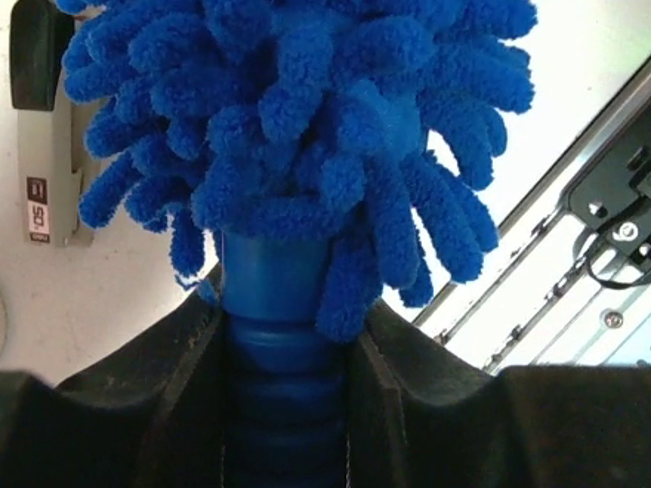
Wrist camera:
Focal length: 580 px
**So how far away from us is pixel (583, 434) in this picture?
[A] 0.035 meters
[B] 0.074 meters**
[A] 0.035 meters

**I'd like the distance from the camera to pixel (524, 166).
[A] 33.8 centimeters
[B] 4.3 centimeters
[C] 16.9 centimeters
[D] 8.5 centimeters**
[A] 33.8 centimeters

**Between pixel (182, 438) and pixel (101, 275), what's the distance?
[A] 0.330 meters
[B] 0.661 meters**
[A] 0.330 meters

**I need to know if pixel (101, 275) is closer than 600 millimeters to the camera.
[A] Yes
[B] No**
[A] Yes

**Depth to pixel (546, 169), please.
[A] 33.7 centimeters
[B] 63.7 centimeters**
[A] 33.7 centimeters

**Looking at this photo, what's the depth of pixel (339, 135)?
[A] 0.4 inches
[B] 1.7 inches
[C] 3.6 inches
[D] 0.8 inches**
[C] 3.6 inches

